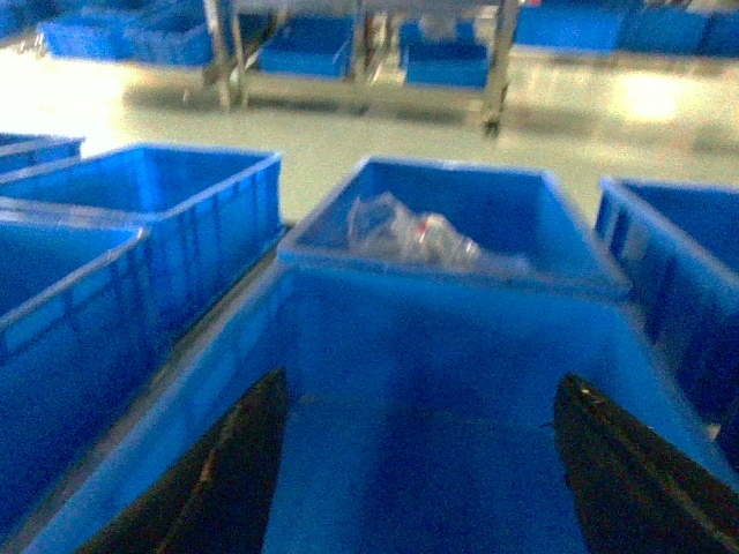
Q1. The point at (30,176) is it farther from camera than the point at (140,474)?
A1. Yes

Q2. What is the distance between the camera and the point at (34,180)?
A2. 71.2 centimetres

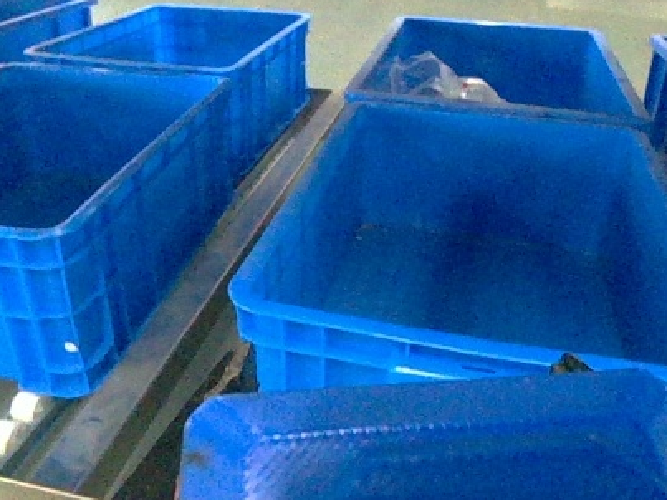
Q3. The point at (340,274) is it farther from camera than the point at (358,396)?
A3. Yes

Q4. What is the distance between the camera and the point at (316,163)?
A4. 60.5 centimetres

